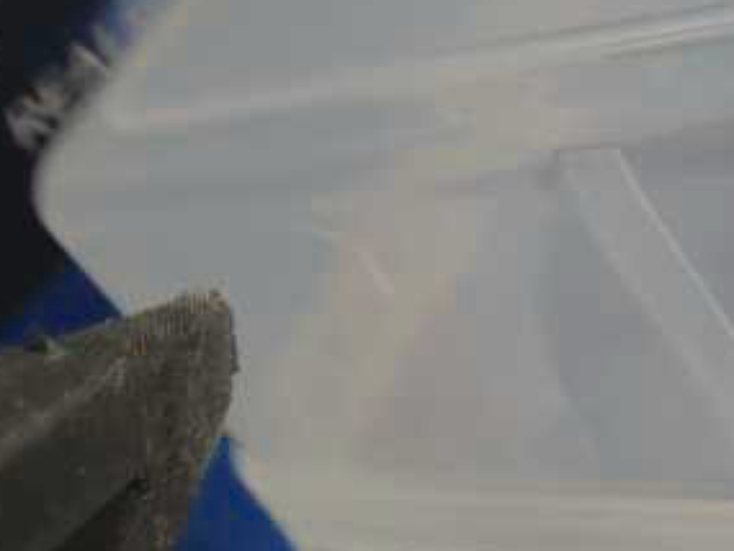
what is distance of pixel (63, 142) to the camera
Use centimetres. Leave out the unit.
35.5
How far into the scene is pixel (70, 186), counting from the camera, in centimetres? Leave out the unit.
35.6
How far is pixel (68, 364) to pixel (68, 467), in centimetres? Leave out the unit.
1.3
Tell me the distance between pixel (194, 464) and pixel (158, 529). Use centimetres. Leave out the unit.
1.0
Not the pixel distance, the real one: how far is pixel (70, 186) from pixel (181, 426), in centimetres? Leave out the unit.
21.3
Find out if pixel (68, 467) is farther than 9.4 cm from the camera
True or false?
True.
